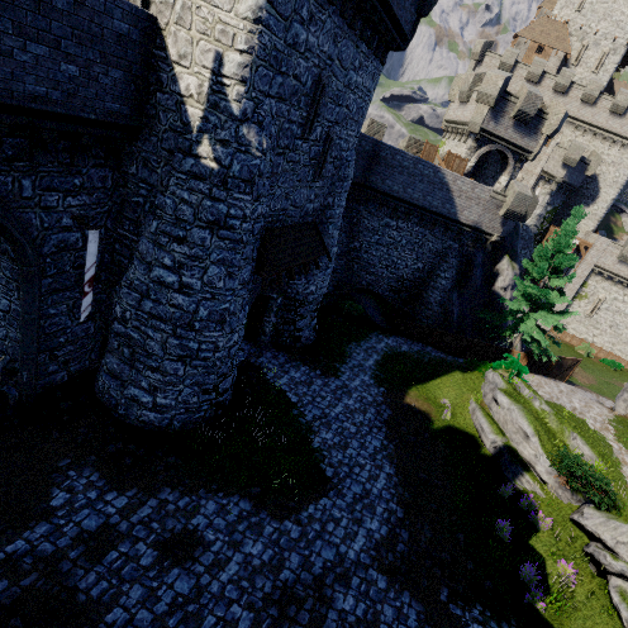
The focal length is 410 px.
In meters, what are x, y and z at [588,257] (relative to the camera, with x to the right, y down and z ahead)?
(27.56, -5.61, 39.07)

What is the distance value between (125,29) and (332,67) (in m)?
6.23

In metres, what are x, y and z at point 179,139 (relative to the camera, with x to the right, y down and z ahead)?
(-3.52, -4.58, 11.25)

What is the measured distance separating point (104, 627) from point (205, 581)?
2.16 m

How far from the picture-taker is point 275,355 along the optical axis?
19.7 m

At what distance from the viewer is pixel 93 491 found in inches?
430

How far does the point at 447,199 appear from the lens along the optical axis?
2602 cm

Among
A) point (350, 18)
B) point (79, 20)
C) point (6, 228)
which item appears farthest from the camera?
point (350, 18)

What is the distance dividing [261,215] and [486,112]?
22.9 meters

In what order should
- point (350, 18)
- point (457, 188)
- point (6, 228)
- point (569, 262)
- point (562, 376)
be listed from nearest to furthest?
point (6, 228) < point (350, 18) < point (569, 262) < point (457, 188) < point (562, 376)

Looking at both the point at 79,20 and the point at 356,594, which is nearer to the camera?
the point at 79,20

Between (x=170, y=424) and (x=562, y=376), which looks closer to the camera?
(x=170, y=424)

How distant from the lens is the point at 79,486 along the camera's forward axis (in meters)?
10.9

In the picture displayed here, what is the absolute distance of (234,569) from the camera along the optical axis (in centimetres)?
1018

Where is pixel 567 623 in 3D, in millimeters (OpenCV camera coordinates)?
(7705, 9389, 11322)

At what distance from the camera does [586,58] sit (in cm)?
4947

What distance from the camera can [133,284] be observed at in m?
12.4

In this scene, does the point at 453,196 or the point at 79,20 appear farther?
the point at 453,196

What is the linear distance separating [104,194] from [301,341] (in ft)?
38.3

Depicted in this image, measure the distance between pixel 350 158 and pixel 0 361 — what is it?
1503 centimetres

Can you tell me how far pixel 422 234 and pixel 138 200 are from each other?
1973cm

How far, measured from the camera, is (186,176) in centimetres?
1134

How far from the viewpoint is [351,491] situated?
13497mm
